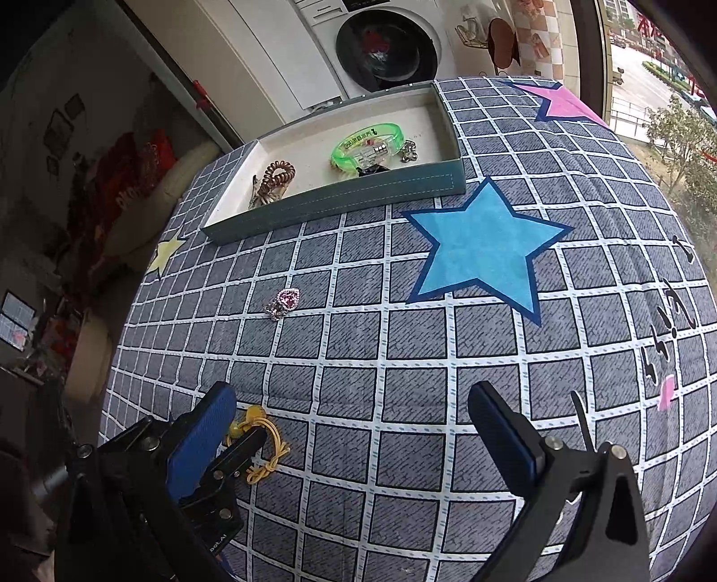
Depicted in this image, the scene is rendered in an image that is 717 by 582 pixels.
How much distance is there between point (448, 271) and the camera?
178 millimetres

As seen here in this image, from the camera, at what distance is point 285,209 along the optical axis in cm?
24.8

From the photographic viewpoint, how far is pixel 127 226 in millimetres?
1152

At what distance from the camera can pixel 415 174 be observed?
19.4cm

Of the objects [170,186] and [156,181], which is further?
[156,181]

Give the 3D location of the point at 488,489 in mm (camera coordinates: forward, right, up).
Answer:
(109, 73, -98)

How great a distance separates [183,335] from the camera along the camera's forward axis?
0.872 feet

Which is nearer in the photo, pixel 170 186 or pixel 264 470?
pixel 264 470

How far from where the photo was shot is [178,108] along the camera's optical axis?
1.017 metres

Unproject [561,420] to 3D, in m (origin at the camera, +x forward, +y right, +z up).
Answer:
(0.108, 0.115, -0.063)

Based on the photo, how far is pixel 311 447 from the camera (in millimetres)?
159

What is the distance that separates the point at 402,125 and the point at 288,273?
0.762ft

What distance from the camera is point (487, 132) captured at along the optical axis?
0.230 meters

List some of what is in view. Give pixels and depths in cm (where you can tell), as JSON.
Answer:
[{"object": "green bangle", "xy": [365, 146]}, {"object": "pink heart stone", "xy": [283, 302], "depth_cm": 21.3}, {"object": "teal tray", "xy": [341, 197], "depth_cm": 22.6}]

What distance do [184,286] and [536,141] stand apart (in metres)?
0.442

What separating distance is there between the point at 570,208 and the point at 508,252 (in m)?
0.077

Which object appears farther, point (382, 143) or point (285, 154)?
point (285, 154)

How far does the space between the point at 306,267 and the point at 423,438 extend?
0.163 meters
